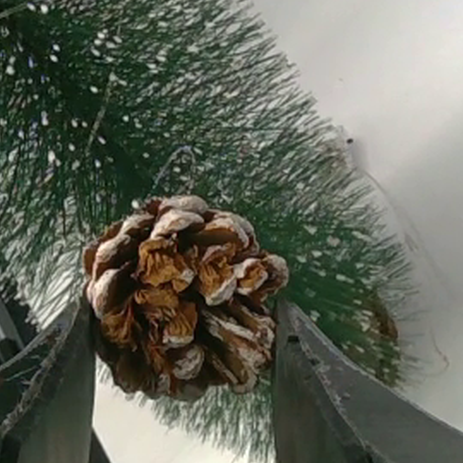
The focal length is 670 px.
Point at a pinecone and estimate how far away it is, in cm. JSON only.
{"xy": [180, 276], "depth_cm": 12.6}
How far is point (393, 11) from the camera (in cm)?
43.9
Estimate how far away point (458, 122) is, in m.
0.392
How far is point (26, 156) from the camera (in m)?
0.168
